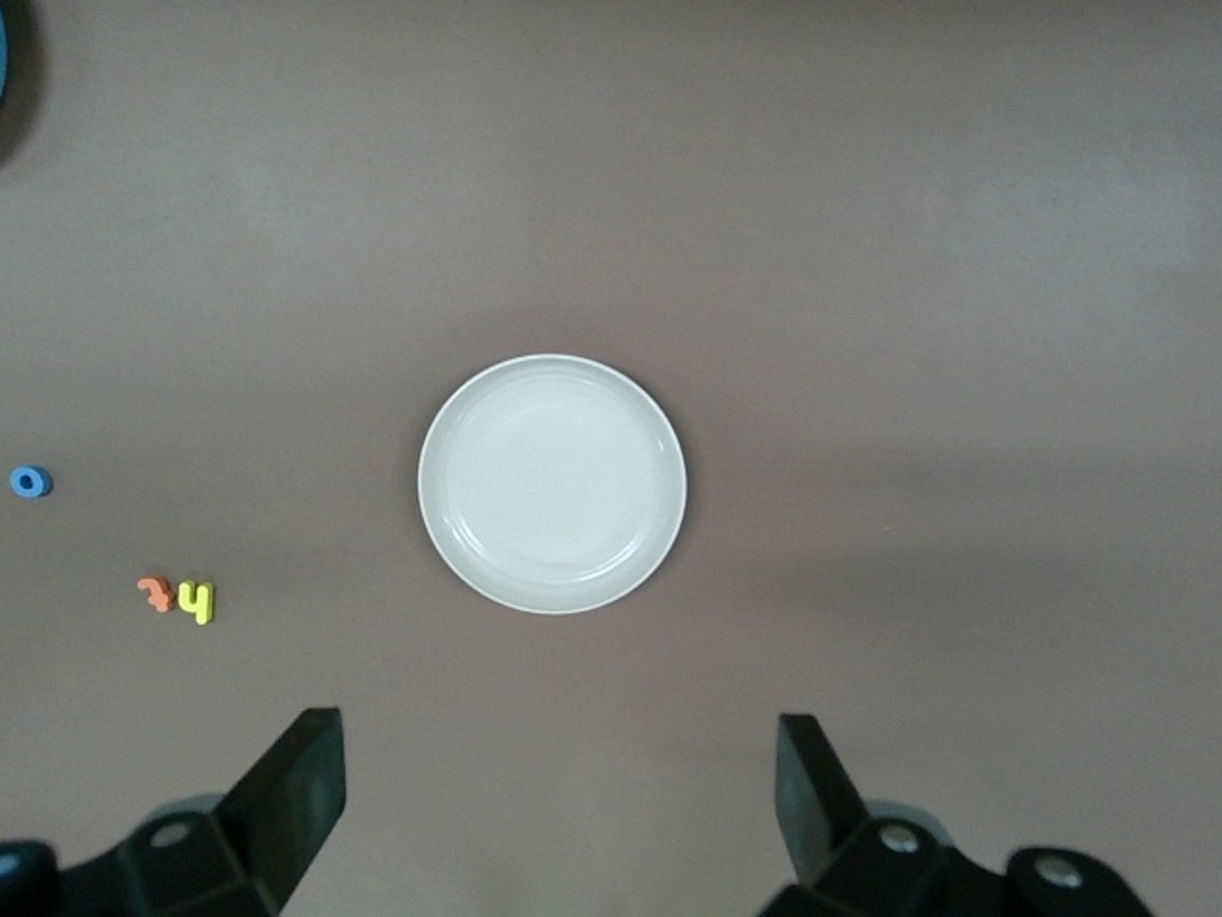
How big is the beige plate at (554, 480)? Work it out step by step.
Physical span ≈ 20.0 cm
Edge pixels: (419, 484), (686, 484)
Apparent span = 686 − 419 = 267 px
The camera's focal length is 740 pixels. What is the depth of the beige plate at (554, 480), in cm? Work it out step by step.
Depth = focal length × physical span ÷ apparent span = 740 × 20.0 ÷ 267 = 55.4 cm
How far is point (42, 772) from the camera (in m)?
0.633
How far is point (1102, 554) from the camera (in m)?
0.579
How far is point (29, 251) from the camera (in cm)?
54.0
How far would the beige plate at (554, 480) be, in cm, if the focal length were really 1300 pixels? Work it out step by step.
Depth = focal length × physical span ÷ apparent span = 1300 × 20.0 ÷ 267 = 97.4 cm
